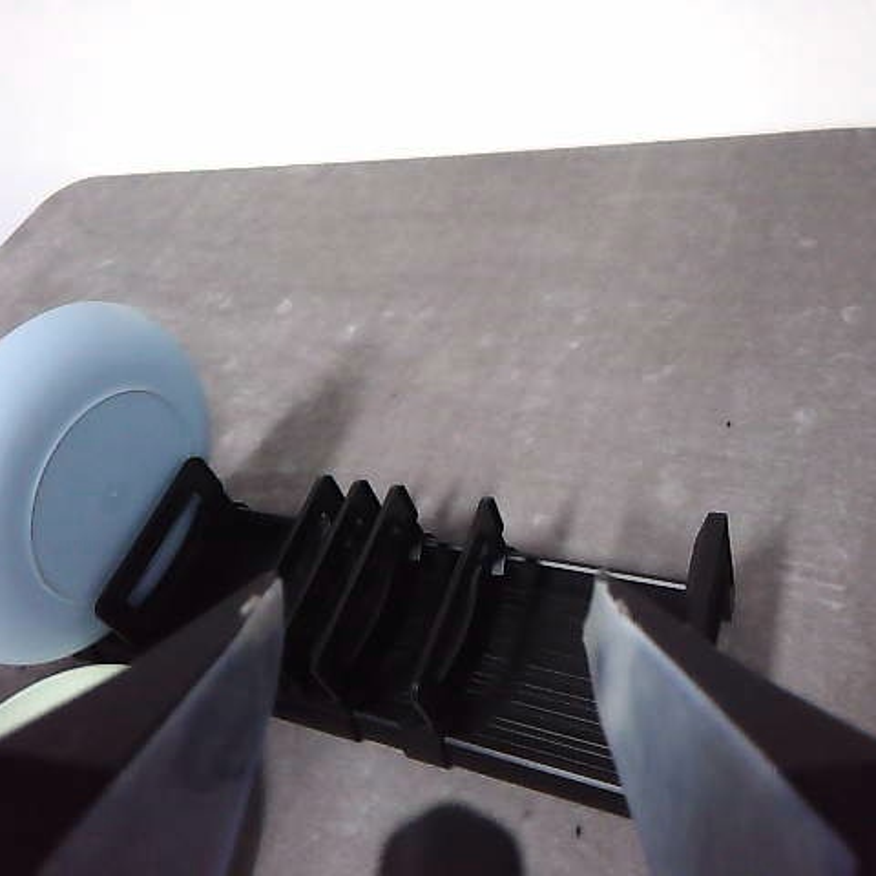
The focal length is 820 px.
> How far apart sideways are the gripper tips and the rack at 533,657, and in what direction? Round it.
right by 5 cm
> Quick check: fingertips to the rack at 533,657, along the approach axis, how far? Round it.
24 cm
